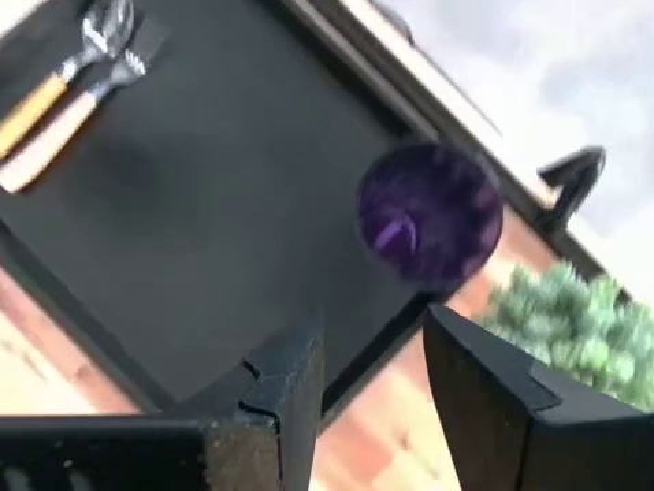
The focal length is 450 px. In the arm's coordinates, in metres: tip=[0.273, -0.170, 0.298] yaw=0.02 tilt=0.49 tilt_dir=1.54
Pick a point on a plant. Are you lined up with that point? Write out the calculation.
Plant: at (594, 335)
Spot straight below the gripper: (341, 307)
Offset right in the image ≈ 0.166 m
Offset up in the image ≈ -0.018 m
Image right, in the arm's axes = (cos(yaw), sin(yaw)) = (cos(0.02), sin(0.02)) = (1.000, 0.020)
Image up, in the arm's axes = (-sin(yaw), cos(yaw)) = (-0.020, 1.000)
Move = offset right × image right + offset up × image up = 0.166 × (1.000, 0.020) + (-0.018) × (-0.020, 1.000) = (0.166, -0.015) m
Target = tip + move = (0.273, -0.170) + (0.166, -0.015) = (0.439, -0.185) m
Length of the move = √(0.166² + (-0.015)²) = 0.167 m
Lined up (within 0.02 m)? 0.167 ≥ 0.02, so no
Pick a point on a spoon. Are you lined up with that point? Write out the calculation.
Spoon: at (107, 23)
Spot straight below the gripper: (341, 307)
Offset right in the image ≈ -0.225 m
Offset up in the image ≈ 0.268 m
Image right, in the arm's axes = (cos(yaw), sin(yaw)) = (cos(0.02), sin(0.02)) = (1.000, 0.020)
Image up, in the arm's axes = (-sin(yaw), cos(yaw)) = (-0.020, 1.000)
Move = offset right × image right + offset up × image up = -0.225 × (1.000, 0.020) + 0.268 × (-0.020, 1.000) = (-0.230, 0.264) m
Target = tip + move = (0.273, -0.170) + (-0.230, 0.264) = (0.043, 0.094) m
Length of the move = √((-0.230)² + 0.264²) = 0.350 m
Lined up (within 0.02 m)? 0.350 ≥ 0.02, so no
